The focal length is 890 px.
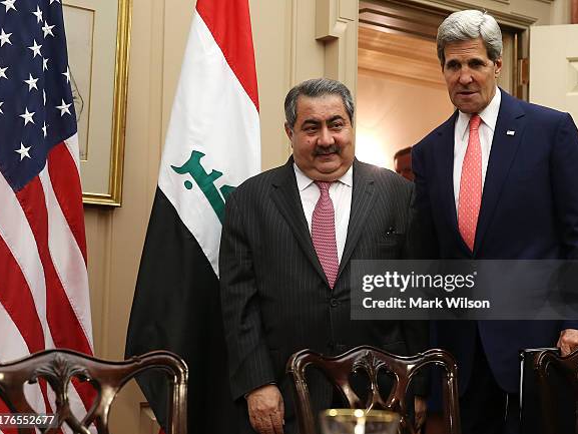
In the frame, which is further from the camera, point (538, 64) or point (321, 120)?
point (538, 64)

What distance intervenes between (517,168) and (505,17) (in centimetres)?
225

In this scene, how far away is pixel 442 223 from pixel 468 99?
384 mm

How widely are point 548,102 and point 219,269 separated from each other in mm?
2527

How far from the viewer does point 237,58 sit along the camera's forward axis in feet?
10.4

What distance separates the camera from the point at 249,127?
3157 millimetres

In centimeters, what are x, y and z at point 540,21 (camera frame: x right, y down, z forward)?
(135, -105, 479)

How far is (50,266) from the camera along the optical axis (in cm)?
279

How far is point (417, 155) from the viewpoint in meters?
2.90

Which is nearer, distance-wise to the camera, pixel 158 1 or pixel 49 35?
pixel 49 35

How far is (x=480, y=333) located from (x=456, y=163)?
527mm

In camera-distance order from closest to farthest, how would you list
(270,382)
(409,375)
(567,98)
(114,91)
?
(409,375) → (270,382) → (114,91) → (567,98)

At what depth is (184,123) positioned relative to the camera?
10.0ft

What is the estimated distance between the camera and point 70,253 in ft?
9.33

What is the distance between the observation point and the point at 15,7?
2772 millimetres

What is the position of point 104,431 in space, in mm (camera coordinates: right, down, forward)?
(-362, 421, 1756)

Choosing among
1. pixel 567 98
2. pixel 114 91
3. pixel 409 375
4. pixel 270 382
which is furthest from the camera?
pixel 567 98

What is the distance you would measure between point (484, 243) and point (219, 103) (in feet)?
3.47

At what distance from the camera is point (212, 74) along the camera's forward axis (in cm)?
311

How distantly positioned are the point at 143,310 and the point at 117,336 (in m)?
0.49

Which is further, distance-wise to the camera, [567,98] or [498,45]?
[567,98]

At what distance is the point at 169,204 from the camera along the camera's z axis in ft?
9.83

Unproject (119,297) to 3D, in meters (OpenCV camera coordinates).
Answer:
(-0.64, 0.30, 3.37)
